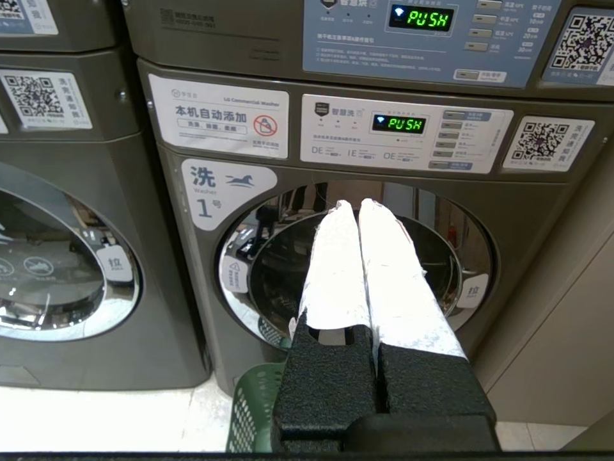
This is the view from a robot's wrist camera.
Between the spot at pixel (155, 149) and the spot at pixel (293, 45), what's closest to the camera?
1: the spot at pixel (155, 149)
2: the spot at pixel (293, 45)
2
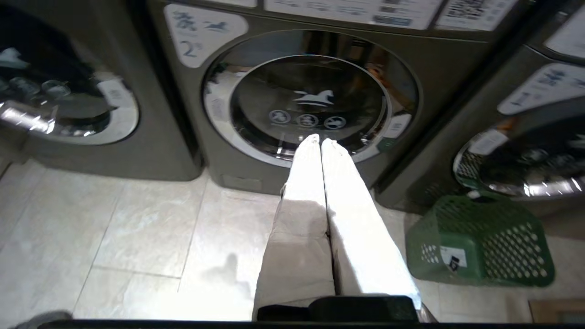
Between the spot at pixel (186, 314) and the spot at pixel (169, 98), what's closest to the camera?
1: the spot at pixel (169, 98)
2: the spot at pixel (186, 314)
1
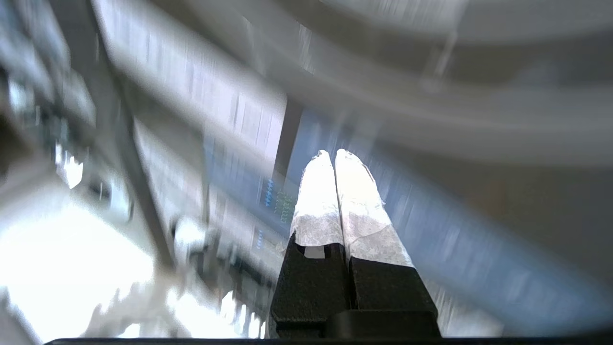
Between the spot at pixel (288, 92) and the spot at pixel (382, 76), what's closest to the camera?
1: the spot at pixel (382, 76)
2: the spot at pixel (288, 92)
1
